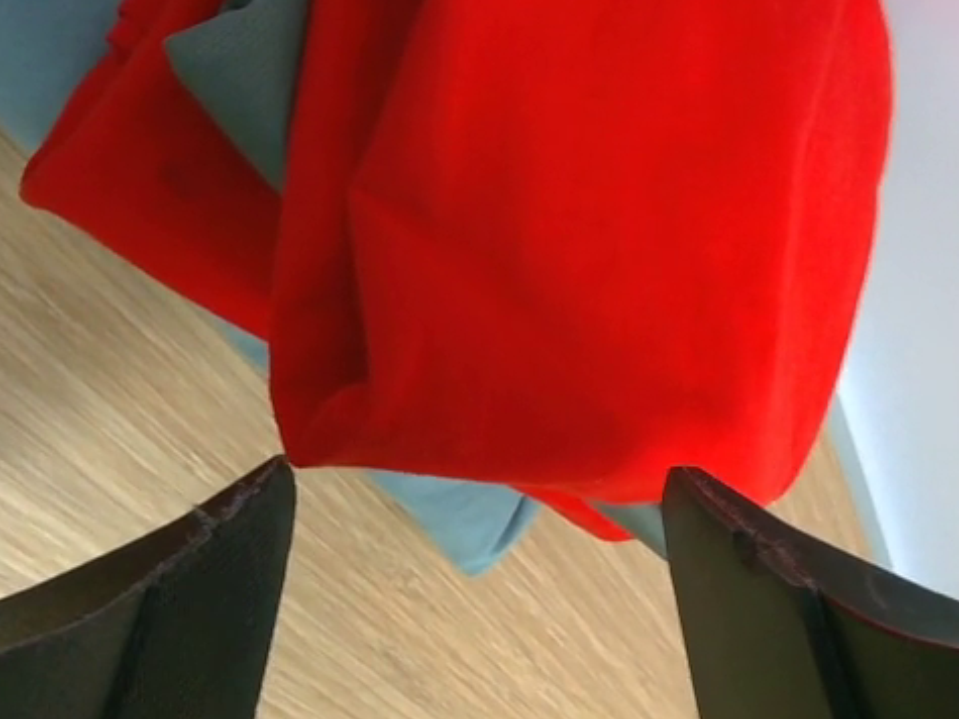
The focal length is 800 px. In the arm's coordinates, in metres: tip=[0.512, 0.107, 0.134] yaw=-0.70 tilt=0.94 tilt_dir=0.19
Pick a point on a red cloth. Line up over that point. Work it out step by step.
Red cloth: pixel (556, 263)
Where the gripper would land: (484, 481)
Error right in the picture ≈ 0.026 m
Error up in the picture ≈ 0.039 m
Picture right, in the arm's axes = (cos(yaw), sin(yaw)) = (cos(-0.70), sin(-0.70)) = (0.765, -0.644)
Picture up, in the arm's axes = (-sin(yaw), cos(yaw)) = (0.644, 0.765)
Move = error right × picture right + error up × picture up = 0.026 × (0.765, -0.644) + 0.039 × (0.644, 0.765) = (0.045, 0.013) m
Target = tip + move = (0.512, 0.107) + (0.045, 0.013) = (0.557, 0.120) m
Distance to move = √(0.045² + 0.013²) = 0.047 m
Already lined up (within 0.02 m)? 0.047 ≥ 0.02, so no
